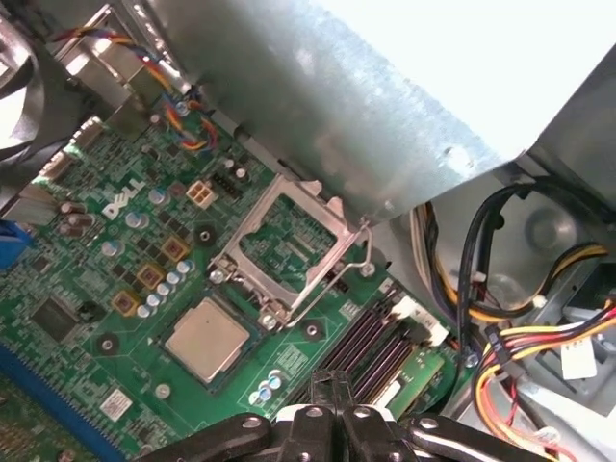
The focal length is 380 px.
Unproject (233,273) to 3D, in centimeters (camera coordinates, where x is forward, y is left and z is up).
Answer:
(19.8, 3.9, -2.0)

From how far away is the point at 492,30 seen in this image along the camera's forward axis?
2.62 inches

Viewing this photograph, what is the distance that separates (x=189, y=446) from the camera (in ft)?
0.286

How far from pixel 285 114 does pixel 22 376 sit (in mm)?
185

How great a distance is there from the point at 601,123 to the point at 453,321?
11.5 cm

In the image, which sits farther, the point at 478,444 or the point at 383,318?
the point at 383,318

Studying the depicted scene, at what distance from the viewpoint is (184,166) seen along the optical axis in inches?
8.15

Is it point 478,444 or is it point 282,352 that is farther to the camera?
point 282,352

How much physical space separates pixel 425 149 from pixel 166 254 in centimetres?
15.3

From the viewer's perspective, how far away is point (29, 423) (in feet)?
0.561

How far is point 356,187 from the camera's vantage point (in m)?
0.150

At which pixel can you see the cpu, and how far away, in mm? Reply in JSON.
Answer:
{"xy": [207, 339], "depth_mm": 193}

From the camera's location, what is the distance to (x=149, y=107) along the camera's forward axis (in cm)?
20.4

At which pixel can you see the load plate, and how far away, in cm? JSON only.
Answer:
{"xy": [280, 242], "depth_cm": 20.6}

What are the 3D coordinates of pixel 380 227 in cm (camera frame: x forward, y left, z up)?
(21.8, -4.1, 0.5)

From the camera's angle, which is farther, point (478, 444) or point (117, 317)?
point (117, 317)

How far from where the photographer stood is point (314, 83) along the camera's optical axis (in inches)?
3.89

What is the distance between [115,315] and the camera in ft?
0.655

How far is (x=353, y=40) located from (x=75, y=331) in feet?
0.661
